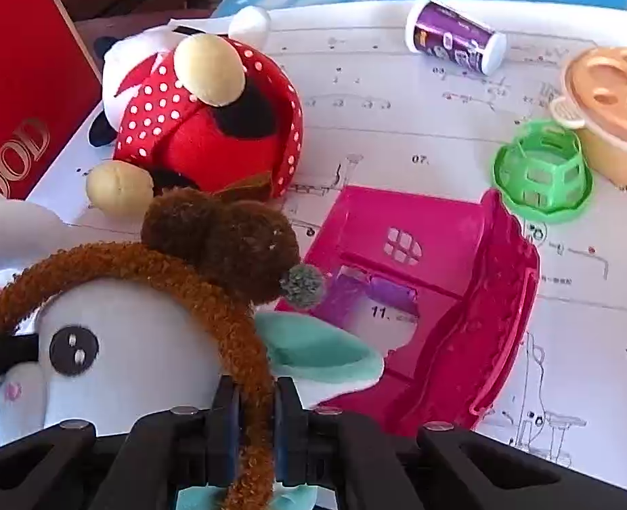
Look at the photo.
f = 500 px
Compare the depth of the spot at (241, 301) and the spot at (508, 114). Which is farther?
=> spot at (508, 114)
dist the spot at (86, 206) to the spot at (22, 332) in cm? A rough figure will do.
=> 21
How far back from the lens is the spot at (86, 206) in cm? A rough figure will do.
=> 35
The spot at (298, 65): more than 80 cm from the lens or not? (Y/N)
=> N
